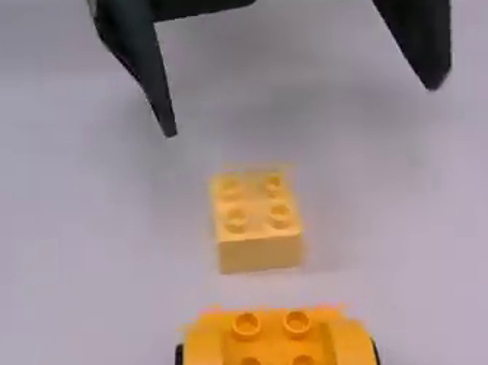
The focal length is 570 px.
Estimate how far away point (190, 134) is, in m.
0.281
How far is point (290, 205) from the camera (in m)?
0.215
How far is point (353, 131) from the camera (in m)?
0.280
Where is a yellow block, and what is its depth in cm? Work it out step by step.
Pixel: (258, 224)
Opposite edges: (252, 172), (263, 269)
Size in pixels = √((263 - 252)² + (269 - 172)²) = 98 px
Actual size ≈ 3.9 cm
Distance from the camera = focal length · actual size / size in pixels = 570 · 3.9 / 98 = 22.7 cm
